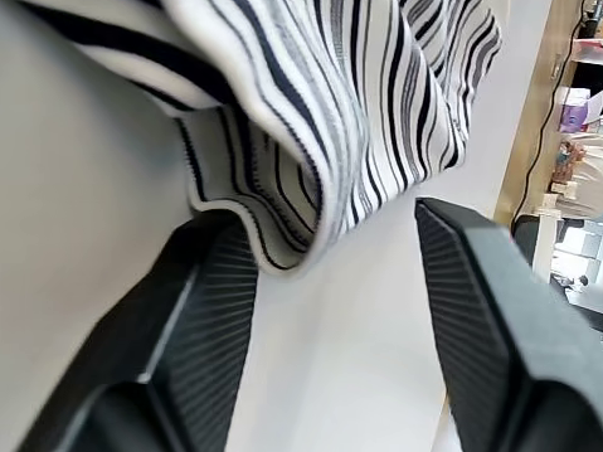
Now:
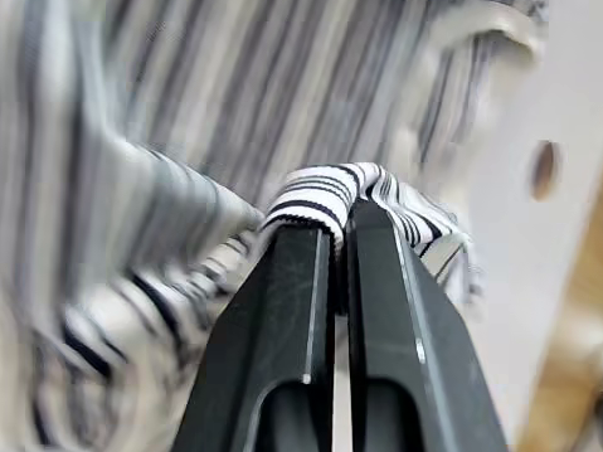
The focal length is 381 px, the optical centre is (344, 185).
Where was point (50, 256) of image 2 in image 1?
out of view
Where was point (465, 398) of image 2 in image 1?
on the gripper
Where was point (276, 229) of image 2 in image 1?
on the gripper
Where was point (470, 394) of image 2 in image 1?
on the gripper
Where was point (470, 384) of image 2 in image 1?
on the gripper
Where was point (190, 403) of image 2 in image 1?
on the gripper
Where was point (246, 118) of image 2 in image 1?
out of view
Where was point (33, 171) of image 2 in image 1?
out of view
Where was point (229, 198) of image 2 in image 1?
out of view
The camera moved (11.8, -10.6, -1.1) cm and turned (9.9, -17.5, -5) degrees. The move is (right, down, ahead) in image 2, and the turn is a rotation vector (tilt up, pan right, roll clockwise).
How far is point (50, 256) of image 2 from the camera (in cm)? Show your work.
Same point in image 1: out of view, so can't triangulate
Depth: about 9.9 cm
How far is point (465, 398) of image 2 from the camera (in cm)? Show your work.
Same point in image 1: it moves with the camera, so can't triangulate
Depth: about 5.4 cm
